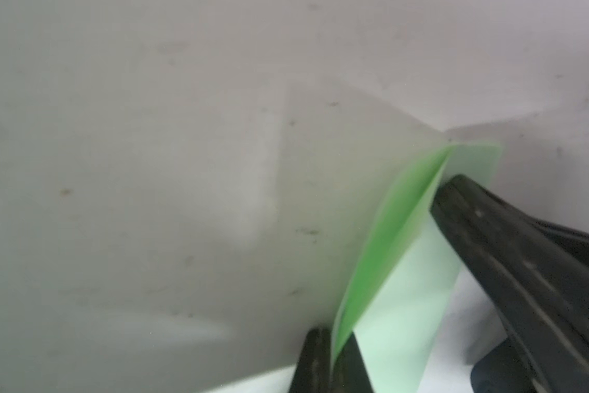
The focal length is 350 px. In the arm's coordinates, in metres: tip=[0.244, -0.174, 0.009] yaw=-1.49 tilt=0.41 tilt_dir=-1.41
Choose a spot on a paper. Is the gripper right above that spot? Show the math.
Paper: pixel (403, 326)
Spot straight below the gripper: (329, 331)
Offset right in the image ≈ 0.024 m
Offset up in the image ≈ -0.009 m
Image right, in the arm's axes = (cos(yaw), sin(yaw)) = (cos(-1.49), sin(-1.49)) = (0.081, -0.997)
Image up, in the arm's axes = (-sin(yaw), cos(yaw)) = (0.997, 0.081)
Move = offset right · image right + offset up · image up = 0.024 · (0.081, -0.997) + (-0.009) · (0.997, 0.081) = (-0.007, -0.025) m
Target = tip + move = (0.244, -0.174) + (-0.007, -0.025) = (0.237, -0.199) m
Length of the move = √((-0.007)² + (-0.025)²) = 0.026 m
Lined up (within 0.02 m)? 0.026 ≥ 0.02, so no
